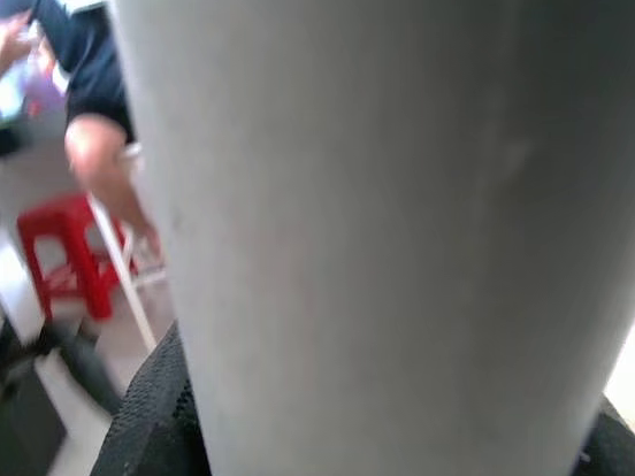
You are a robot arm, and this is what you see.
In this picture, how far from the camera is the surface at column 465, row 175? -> 4.4 centimetres
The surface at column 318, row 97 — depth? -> 4.2 centimetres
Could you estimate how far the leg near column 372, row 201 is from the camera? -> 4.5 centimetres
